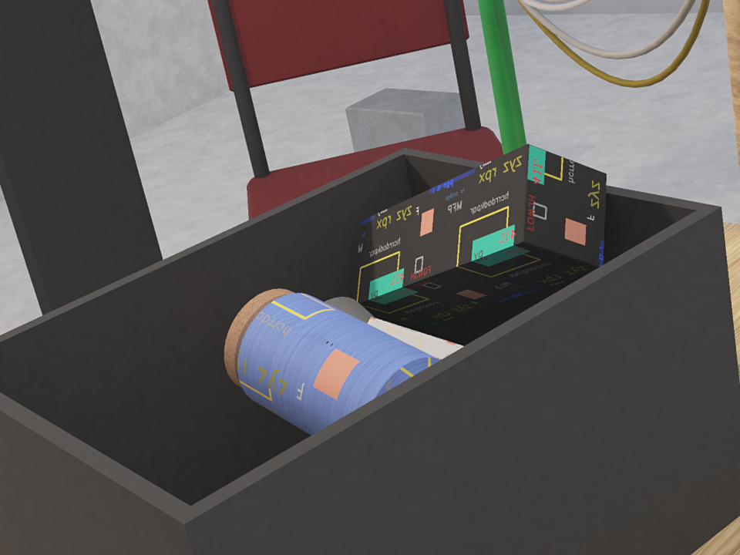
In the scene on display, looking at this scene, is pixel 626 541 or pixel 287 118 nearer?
pixel 626 541

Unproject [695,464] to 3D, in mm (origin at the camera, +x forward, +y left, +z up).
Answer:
(879, -208, -119)

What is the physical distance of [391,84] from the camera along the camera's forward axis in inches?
177.21

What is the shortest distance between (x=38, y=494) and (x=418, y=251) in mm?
308

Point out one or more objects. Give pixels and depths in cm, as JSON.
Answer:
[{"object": "box", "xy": [483, 238], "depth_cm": 88.4}]

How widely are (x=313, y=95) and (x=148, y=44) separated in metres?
0.57

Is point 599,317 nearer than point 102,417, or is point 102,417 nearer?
point 599,317

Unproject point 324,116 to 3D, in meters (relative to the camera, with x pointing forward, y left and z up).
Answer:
(4.321, 0.144, 0.507)

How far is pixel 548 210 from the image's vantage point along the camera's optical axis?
865 mm

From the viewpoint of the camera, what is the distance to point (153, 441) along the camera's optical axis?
0.96 metres

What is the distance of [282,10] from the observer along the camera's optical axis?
7.557 ft

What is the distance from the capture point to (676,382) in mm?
849

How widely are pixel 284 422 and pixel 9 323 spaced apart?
235.9cm

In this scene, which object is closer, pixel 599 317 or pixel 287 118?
pixel 599 317

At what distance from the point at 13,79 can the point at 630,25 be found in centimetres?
256.7

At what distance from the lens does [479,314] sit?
3.490 feet

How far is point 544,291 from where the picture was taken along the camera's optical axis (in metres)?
0.99

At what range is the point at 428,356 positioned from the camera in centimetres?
80.1
